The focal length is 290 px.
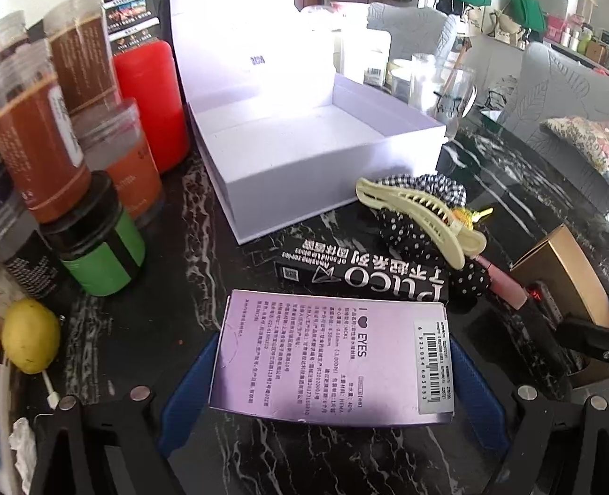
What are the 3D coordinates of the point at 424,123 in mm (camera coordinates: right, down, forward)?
(128, -136, 274)

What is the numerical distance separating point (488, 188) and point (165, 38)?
0.479 metres

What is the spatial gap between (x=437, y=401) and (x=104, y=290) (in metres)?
0.232

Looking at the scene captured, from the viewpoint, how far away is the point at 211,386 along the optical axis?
3.74 inches

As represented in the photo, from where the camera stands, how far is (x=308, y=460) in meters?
0.124

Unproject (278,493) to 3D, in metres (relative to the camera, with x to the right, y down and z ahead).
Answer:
(-0.017, 0.130, 0.111)

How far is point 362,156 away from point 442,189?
75mm

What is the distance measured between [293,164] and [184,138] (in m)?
0.190

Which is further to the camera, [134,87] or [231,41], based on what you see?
[231,41]

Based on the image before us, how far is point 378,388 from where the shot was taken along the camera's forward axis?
9.0cm

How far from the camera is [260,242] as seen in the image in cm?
23.0

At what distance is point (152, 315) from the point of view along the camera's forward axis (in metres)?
0.187

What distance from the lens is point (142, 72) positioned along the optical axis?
218 millimetres

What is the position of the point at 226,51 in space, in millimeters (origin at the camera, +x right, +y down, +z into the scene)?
(-122, -286, 341)

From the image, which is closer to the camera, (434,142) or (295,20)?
(434,142)

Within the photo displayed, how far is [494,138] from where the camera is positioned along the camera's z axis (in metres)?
0.367

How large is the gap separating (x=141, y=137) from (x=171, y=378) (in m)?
0.223

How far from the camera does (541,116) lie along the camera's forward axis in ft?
1.429

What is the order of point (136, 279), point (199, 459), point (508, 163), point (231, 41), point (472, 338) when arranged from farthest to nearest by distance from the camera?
point (231, 41) → point (508, 163) → point (136, 279) → point (472, 338) → point (199, 459)

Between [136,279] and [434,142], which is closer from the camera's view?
[136,279]

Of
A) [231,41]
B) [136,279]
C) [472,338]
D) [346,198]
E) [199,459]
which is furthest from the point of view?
[231,41]

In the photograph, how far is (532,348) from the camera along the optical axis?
151mm

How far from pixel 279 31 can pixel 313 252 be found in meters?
0.395
